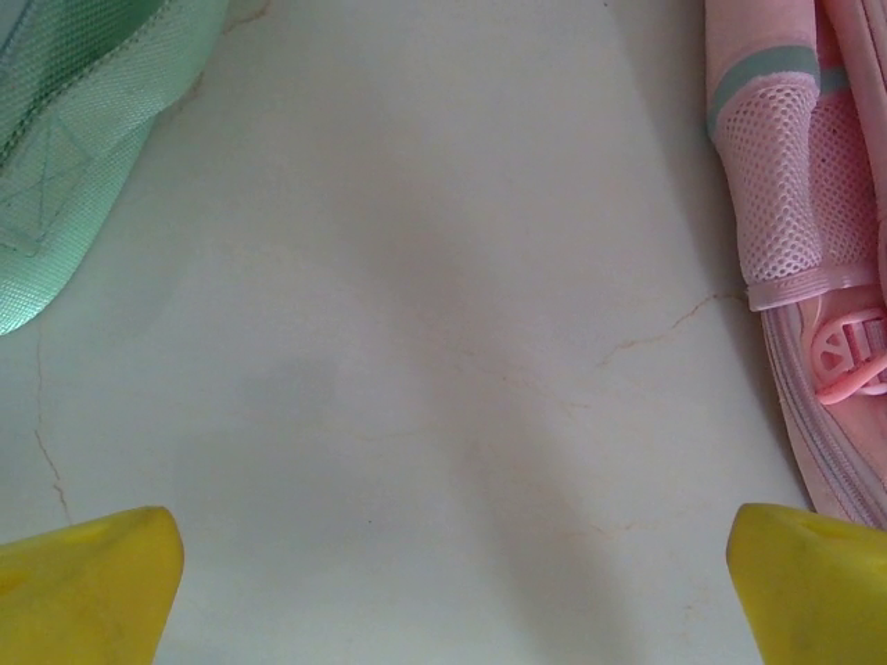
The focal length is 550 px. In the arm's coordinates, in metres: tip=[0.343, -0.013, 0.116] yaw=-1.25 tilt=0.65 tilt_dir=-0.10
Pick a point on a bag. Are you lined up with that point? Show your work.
Bag: at (804, 208)
Going straight down, the gripper lands at: (367, 472)
Gap right in the picture: about 0.156 m
Gap up in the picture: about 0.095 m
Picture right, in the arm's axes = (cos(yaw), sin(yaw)) = (cos(-1.25), sin(-1.25)) = (0.315, -0.949)
Picture up, in the arm's axes = (-sin(yaw), cos(yaw)) = (0.949, 0.315)
Move = gap right * picture right + gap up * picture up = 0.156 * (0.315, -0.949) + 0.095 * (0.949, 0.315) = (0.139, -0.118) m
Goal = tip + move = (0.343, -0.013) + (0.139, -0.118) = (0.482, -0.131) m
Length of the move = sqrt(0.139^2 + (-0.118)^2) = 0.182 m
Lined up (within 0.02 m)? 0.182 >= 0.02, so no
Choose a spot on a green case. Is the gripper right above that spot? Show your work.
Green case: at (68, 151)
Going straight down, the gripper lands at: (367, 472)
Gap right in the picture: about -0.081 m
Gap up in the picture: about 0.085 m
Picture right, in the arm's axes = (cos(yaw), sin(yaw)) = (cos(-1.25), sin(-1.25)) = (0.315, -0.949)
Picture up, in the arm's axes = (-sin(yaw), cos(yaw)) = (0.949, 0.315)
Move = gap right * picture right + gap up * picture up = -0.081 * (0.315, -0.949) + 0.085 * (0.949, 0.315) = (0.055, 0.104) m
Goal = tip + move = (0.343, -0.013) + (0.055, 0.104) = (0.398, 0.091) m
Length of the move = sqrt(0.055^2 + 0.104^2) = 0.118 m
Lined up (within 0.02 m)? 0.118 >= 0.02, so no
